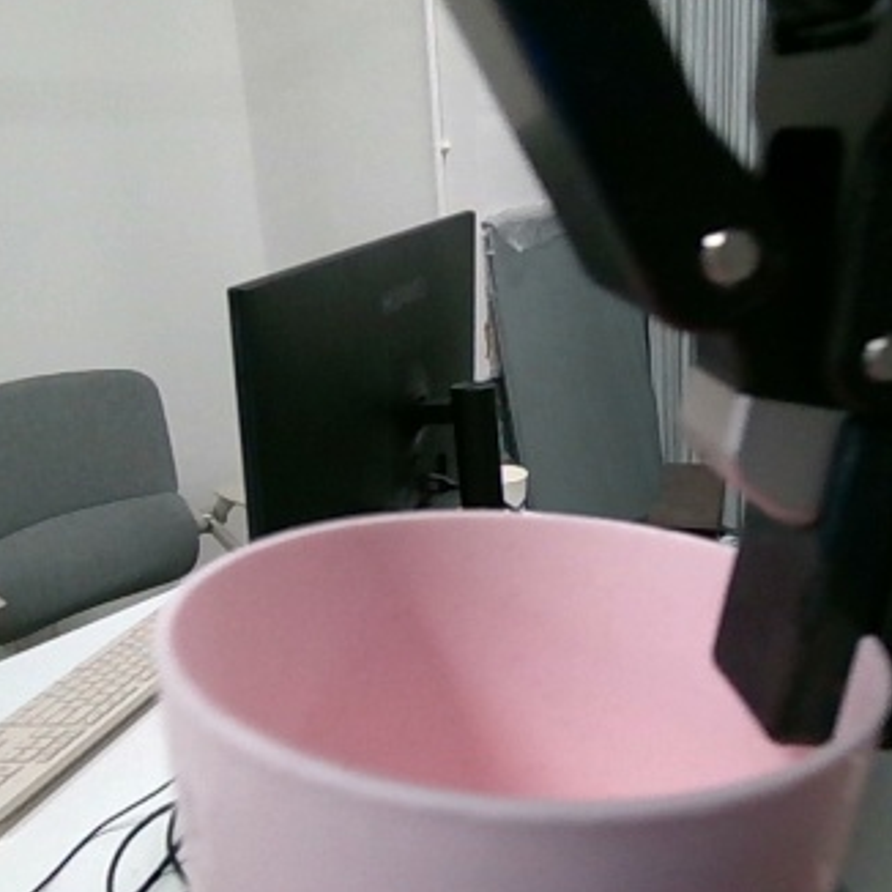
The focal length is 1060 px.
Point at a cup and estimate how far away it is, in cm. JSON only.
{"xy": [507, 846], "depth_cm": 8.3}
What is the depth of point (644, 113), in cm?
9.3
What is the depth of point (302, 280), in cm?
77.4
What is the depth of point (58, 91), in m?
2.174
